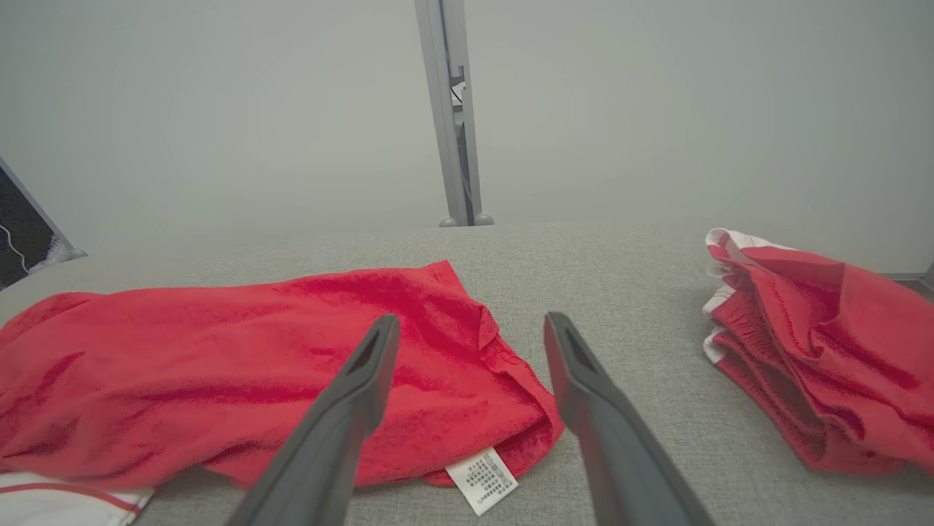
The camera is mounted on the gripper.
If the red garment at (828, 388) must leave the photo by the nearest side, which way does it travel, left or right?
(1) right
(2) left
(1)
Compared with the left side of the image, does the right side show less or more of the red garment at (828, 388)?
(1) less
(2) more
(2)
